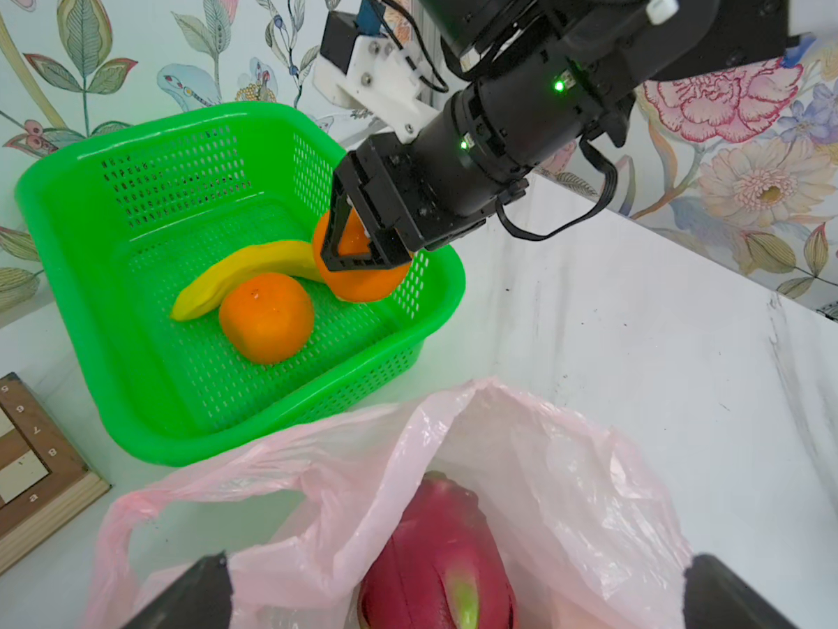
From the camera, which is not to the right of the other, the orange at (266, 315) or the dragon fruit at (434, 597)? The orange
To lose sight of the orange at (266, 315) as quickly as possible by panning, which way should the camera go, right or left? Right
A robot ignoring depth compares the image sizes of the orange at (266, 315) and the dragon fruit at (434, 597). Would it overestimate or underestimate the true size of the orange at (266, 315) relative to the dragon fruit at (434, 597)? Underestimate
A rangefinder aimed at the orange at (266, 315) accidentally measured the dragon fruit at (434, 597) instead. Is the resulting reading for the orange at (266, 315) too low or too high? Too low
